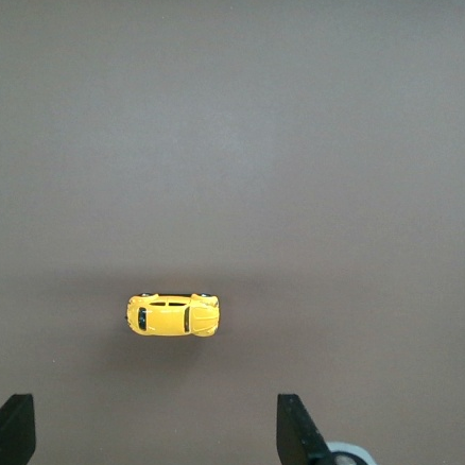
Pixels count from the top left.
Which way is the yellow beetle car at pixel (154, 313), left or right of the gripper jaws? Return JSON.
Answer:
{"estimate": "left"}
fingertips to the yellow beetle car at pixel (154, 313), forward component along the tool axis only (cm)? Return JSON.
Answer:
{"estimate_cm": 29}
